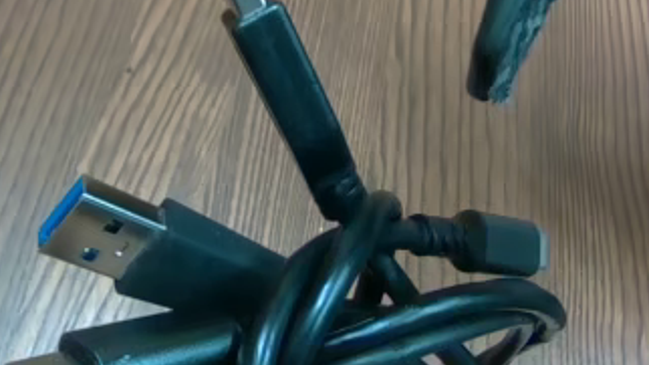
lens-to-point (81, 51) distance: 39.6 centimetres.
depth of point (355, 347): 10.0 centimetres.
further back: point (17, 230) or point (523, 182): Point (523, 182).
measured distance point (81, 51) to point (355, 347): 35.1 centimetres.
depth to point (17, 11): 40.0 centimetres.
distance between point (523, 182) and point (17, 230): 29.8 centimetres.
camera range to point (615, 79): 47.0 centimetres.
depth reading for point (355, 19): 45.0 centimetres.
